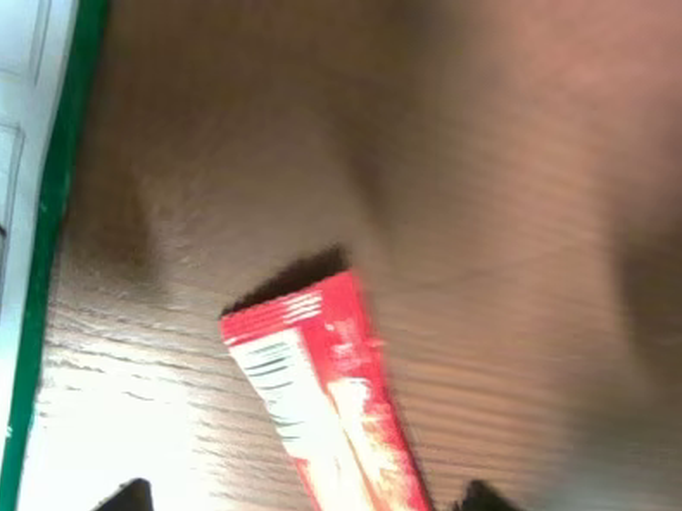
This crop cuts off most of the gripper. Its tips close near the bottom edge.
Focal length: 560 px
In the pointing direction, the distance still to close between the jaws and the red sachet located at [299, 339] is 49 millimeters.
